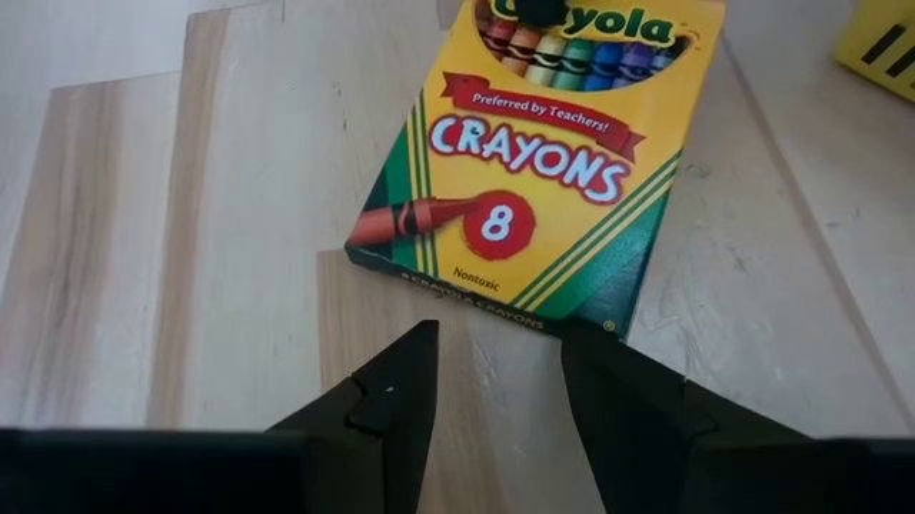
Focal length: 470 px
Measured from the camera, the box at [536, 157] is twelve centimetres away.
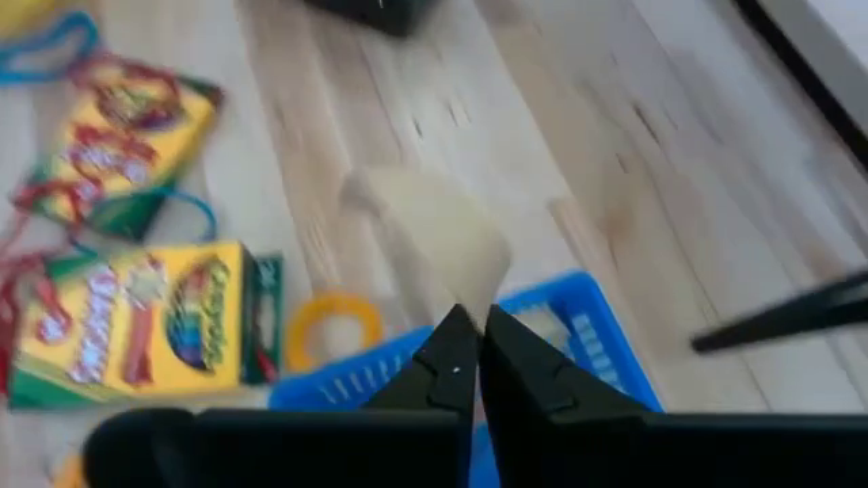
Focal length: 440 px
Measured from the camera, the blue bin at [575, 339] is twenty-three centimetres away.
